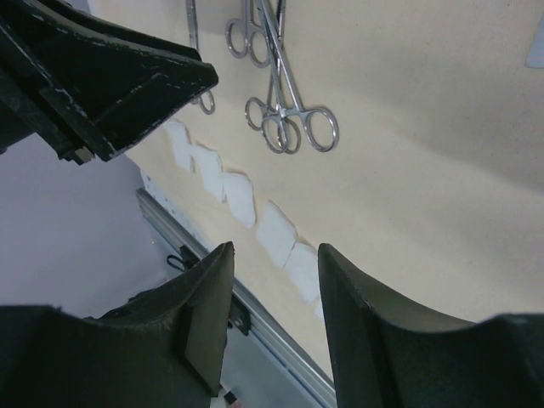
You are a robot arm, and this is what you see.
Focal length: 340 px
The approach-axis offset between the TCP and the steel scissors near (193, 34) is 22.8 centimeters.
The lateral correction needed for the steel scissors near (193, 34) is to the left.
